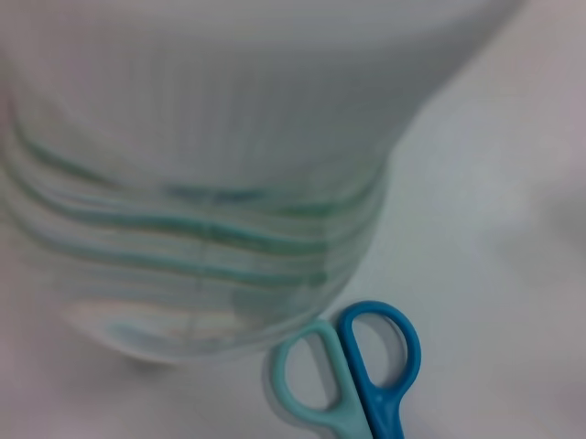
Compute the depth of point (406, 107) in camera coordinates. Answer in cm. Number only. 21.9
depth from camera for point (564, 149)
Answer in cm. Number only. 23.3
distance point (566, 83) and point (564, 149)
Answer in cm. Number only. 3.0
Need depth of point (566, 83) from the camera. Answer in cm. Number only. 24.0
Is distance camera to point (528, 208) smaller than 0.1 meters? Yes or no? no
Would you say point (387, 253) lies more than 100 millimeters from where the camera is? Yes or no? yes
